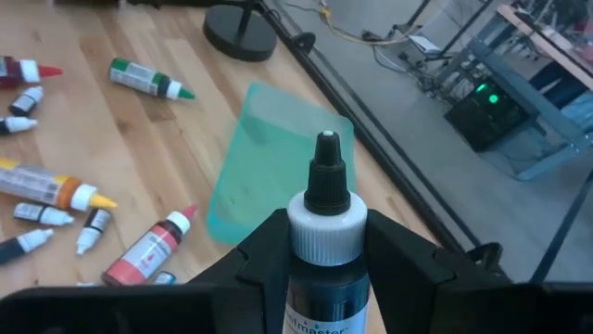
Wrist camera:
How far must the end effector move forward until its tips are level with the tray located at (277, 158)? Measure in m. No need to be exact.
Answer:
Around 0.38 m to go.
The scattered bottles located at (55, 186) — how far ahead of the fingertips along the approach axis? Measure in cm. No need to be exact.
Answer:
About 18 cm, forward only.
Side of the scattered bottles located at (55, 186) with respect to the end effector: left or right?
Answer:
I'm going with left.
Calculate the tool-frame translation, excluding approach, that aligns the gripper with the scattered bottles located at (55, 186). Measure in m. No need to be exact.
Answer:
Shift 0.26 m to the left and 0.07 m down.
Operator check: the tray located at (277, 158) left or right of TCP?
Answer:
Left, as far as I can tell.
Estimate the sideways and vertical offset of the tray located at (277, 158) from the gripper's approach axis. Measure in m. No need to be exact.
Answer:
In the gripper's own frame, pointing the fingers straight at the tray located at (277, 158) calls for a shift of 0.04 m to the left and 0.10 m down.
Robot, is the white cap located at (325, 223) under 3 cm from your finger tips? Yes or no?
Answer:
Yes
